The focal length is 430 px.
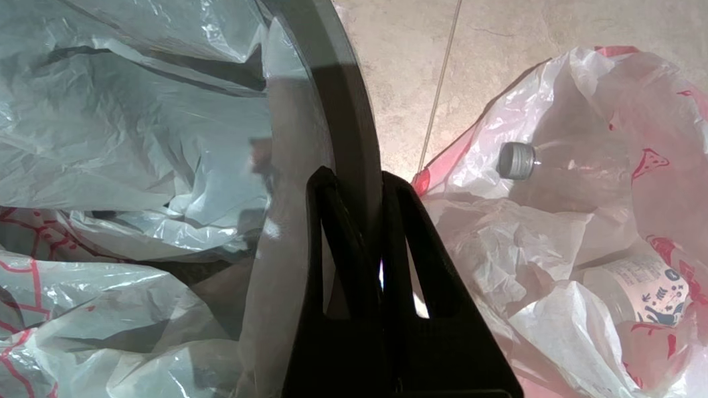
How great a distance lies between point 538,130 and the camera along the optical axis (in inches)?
13.03

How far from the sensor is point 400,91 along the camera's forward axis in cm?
36.4

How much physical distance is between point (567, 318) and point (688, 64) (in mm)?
336

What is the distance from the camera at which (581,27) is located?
1.211ft

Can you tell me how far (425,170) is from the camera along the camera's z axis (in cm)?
35.6

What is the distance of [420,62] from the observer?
1.200ft

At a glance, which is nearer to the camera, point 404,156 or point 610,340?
point 610,340

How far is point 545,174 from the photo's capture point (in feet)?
1.036

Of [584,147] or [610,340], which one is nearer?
[610,340]

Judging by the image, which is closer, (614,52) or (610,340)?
(610,340)

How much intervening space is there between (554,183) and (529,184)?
1.7 cm

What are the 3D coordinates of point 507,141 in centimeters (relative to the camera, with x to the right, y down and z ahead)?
(11.9, -4.5, 33.9)

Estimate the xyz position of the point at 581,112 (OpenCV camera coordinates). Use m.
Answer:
(0.162, -0.062, 0.312)

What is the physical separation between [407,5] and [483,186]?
0.169 m

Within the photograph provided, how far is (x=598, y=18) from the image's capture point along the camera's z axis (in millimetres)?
370

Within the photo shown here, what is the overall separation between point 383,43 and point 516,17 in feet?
0.381

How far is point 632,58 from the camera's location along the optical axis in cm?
29.8
